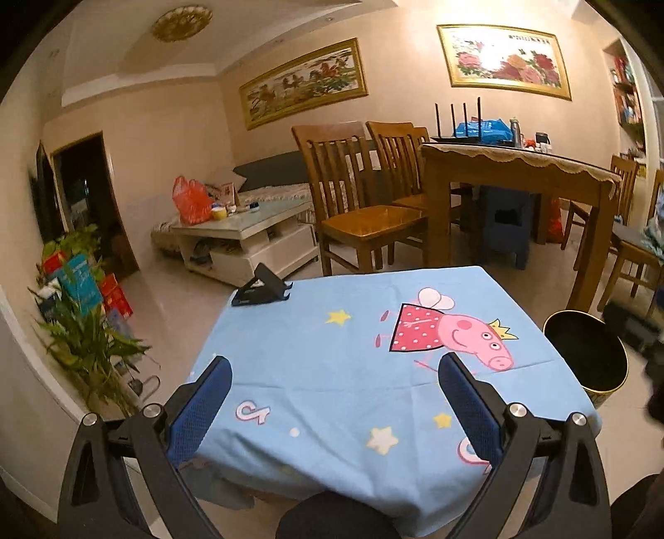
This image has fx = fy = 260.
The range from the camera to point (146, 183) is 7.9 feet.
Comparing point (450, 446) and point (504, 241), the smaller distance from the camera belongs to point (450, 446).
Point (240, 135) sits 10.3 feet from the camera.
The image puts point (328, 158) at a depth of 3.9 feet.
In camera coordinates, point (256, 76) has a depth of 8.0 feet.
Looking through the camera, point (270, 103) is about 8.6 feet away.
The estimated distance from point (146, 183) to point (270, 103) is 6.3 feet.
